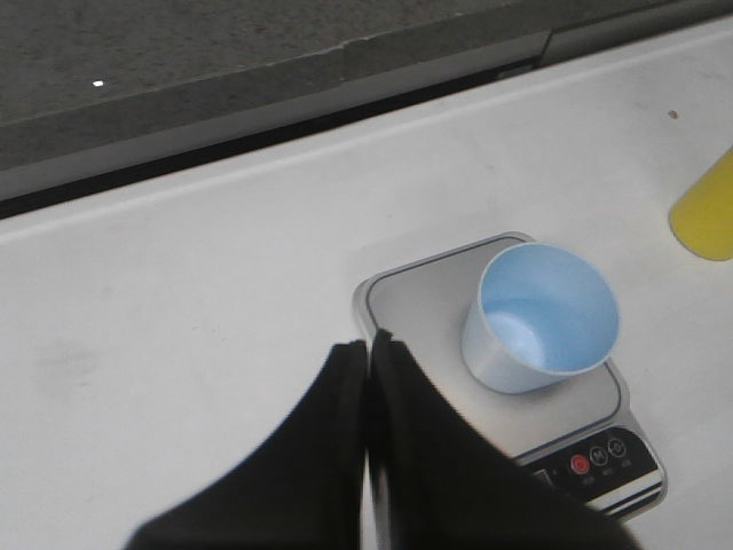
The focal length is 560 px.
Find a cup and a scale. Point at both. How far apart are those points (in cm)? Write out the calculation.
Cup: at (541, 327), depth ≈ 35.5 cm
Scale: at (574, 432), depth ≈ 35.3 cm
Offset in the image plane ≈ 6.8 cm
Depth offset = 35.5 − 35.3 = 0.2 cm
Total distance = √(offset in the image plane² + depth offset²) = √(6.8² + 0.2²) = 6.8 cm
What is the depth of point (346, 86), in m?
0.460
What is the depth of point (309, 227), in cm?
44.5
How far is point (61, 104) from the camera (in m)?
0.361
